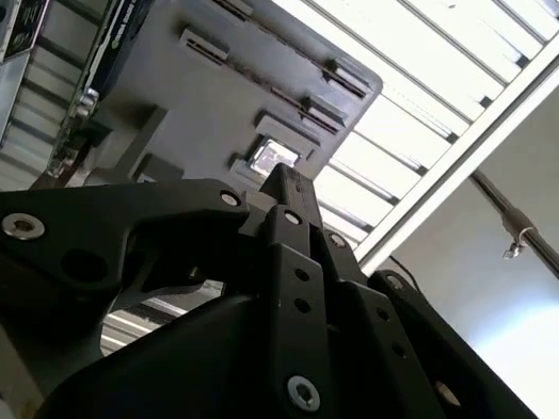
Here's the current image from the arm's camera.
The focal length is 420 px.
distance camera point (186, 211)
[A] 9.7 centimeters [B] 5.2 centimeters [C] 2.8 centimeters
A
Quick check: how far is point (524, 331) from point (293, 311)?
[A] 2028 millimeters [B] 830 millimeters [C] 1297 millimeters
A
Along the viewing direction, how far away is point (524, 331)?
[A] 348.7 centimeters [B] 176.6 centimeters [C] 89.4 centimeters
B
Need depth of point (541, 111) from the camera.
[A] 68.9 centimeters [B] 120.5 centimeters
B
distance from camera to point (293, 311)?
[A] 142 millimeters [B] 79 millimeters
B
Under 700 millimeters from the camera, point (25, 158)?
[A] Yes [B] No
A
